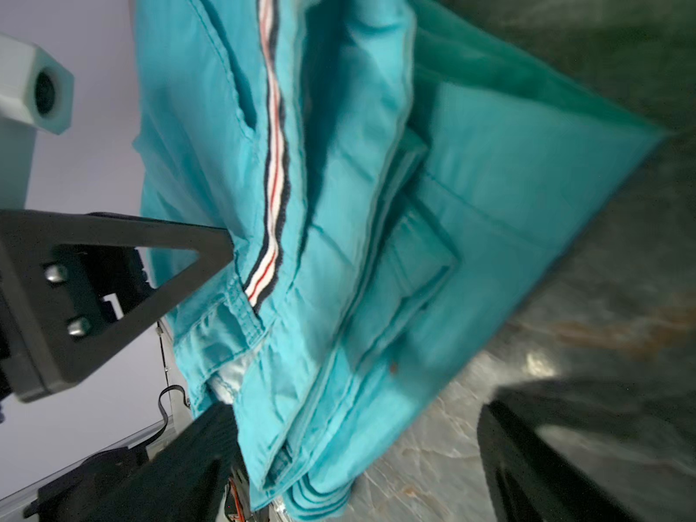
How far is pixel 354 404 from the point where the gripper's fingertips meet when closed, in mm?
12

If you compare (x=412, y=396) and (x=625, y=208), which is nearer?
(x=625, y=208)

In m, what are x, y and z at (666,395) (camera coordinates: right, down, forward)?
(0.069, 0.027, 0.063)

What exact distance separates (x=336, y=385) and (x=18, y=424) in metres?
0.74

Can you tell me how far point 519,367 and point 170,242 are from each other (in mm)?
144

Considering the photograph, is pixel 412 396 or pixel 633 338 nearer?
pixel 633 338

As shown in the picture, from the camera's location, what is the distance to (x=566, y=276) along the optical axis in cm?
7.2

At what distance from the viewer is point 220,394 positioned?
17.3cm

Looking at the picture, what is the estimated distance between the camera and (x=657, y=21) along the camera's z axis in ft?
0.18

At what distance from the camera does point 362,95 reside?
0.07 meters

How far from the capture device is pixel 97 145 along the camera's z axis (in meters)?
0.42

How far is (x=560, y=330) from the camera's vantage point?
75 millimetres

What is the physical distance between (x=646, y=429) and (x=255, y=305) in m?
0.14

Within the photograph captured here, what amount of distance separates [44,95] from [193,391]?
0.16 metres

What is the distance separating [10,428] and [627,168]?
841 mm

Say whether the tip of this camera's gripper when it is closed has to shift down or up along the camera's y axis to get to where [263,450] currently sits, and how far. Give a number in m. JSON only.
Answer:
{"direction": "down", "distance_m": 0.035}

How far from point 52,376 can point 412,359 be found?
129 millimetres

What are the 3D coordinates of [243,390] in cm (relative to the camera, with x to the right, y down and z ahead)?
(-5.3, 6.1, 14.9)

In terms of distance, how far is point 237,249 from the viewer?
0.505 ft

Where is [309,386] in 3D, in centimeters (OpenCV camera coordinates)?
(-1.5, 4.5, 11.4)

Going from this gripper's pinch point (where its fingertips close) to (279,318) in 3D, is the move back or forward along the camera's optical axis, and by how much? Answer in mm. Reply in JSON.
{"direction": "forward", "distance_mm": 28}

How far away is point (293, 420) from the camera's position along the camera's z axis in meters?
0.12

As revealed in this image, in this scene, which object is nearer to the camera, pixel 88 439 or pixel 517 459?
pixel 517 459

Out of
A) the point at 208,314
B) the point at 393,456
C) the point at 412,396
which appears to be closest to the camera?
the point at 412,396

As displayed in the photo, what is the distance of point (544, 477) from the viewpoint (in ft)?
0.22

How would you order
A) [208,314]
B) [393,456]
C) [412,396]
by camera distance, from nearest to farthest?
[412,396] < [393,456] < [208,314]

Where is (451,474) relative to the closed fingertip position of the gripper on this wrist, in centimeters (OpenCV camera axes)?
(3.7, 2.4, 1.3)
